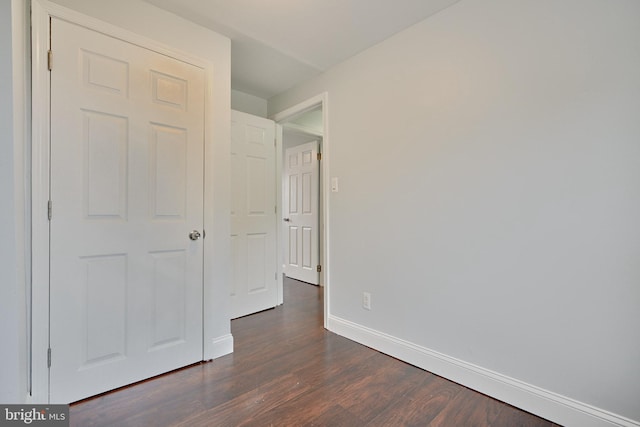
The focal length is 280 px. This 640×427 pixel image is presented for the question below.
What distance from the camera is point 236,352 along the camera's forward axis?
2.16 m

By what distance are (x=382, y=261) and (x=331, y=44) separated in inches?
70.6

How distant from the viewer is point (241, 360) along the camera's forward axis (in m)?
2.05

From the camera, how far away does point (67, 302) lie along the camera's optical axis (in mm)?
1527

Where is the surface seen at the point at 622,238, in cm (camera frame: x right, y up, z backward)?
(137, -11, -128)

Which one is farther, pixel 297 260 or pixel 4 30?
pixel 297 260

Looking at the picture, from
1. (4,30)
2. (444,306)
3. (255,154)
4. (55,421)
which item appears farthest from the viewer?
(255,154)

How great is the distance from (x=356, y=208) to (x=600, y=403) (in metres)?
1.77

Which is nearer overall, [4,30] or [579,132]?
[4,30]

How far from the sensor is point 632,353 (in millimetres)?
1258

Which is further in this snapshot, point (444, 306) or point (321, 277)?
point (321, 277)

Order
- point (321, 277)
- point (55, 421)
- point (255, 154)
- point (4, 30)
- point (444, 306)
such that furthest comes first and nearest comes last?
point (321, 277) > point (255, 154) > point (444, 306) > point (55, 421) > point (4, 30)

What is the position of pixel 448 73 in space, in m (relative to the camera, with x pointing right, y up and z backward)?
(0.85, 0.92, -1.86)

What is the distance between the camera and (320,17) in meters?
1.96

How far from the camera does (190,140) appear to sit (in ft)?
6.53

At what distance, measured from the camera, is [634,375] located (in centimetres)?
125

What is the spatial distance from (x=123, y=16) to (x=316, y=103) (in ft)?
5.21

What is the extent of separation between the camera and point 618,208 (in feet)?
4.24

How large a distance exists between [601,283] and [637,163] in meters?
0.56

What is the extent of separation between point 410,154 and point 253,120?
175 centimetres

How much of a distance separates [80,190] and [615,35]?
2.79m

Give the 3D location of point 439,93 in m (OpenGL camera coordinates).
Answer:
(0.81, 0.81, -1.91)

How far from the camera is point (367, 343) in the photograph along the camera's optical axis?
2.30m
